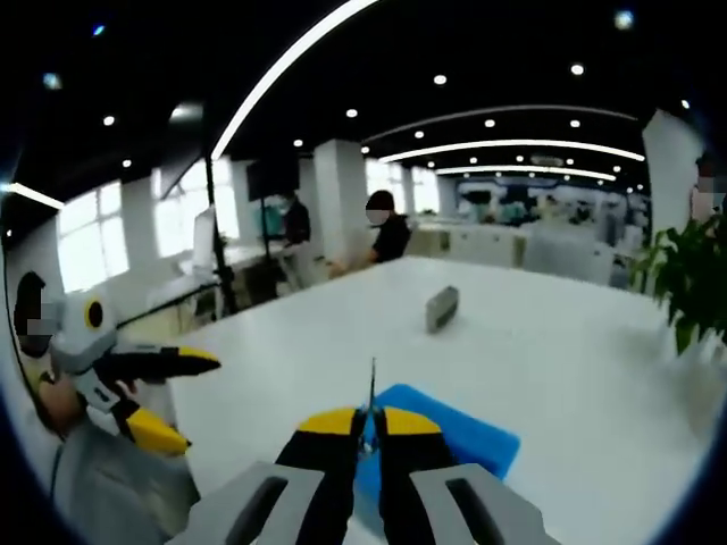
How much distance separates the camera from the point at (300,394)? Roughly 0.34m.
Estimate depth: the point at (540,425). About 0.22m from the camera.
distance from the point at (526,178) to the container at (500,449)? approx 5.62m
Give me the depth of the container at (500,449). Somewhere near 0.18m.
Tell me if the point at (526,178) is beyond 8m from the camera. No
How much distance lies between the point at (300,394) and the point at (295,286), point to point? ~2.04m
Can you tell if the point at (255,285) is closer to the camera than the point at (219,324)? No
